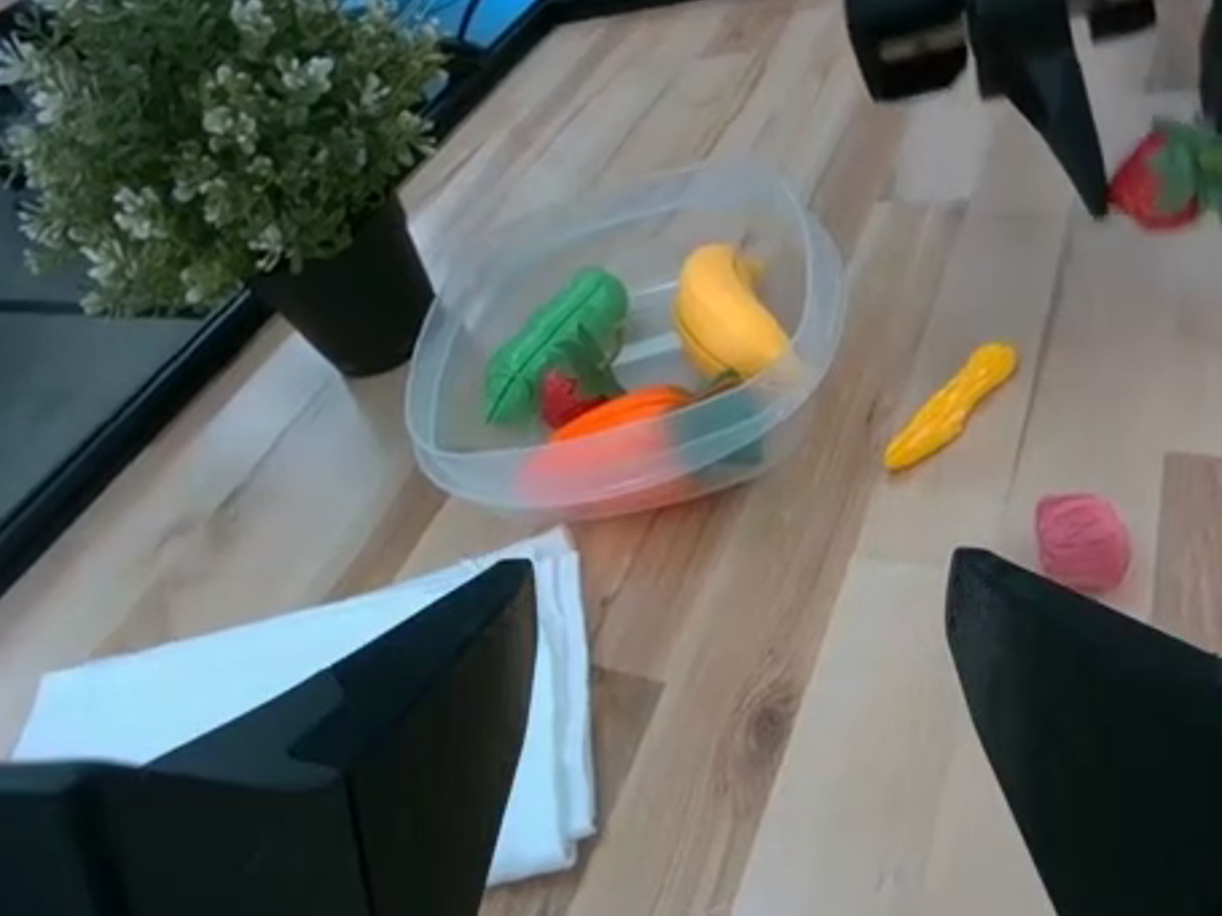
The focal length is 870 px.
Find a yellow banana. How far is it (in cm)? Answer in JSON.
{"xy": [723, 310], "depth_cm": 34.5}
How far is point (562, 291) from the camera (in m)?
0.398
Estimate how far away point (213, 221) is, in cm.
33.3
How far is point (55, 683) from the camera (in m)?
0.372
